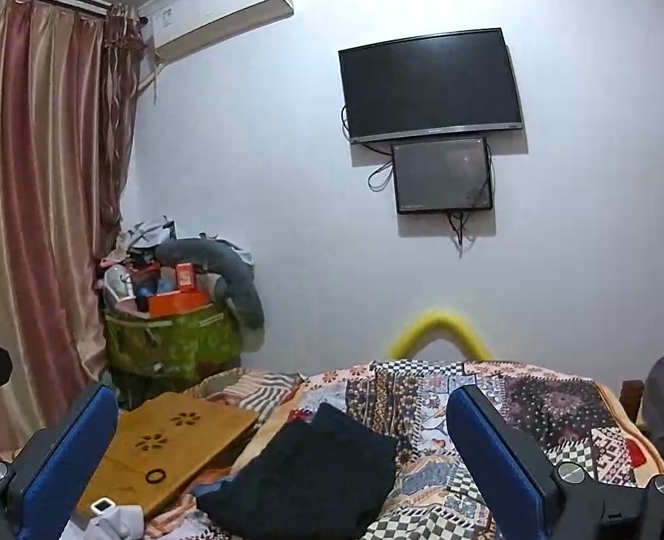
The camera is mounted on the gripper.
The camera is separated from the surface at 401,356 by 170 cm.
For the surface at 90,25 versus the surface at 13,328, the deeper object is the surface at 90,25.
Seen from the camera, the surface at 106,200 lies at a depth of 189 cm.
From the look of it, the surface at 47,193 is 148 cm from the camera.
The surface at 202,310 sits 172 cm from the camera.
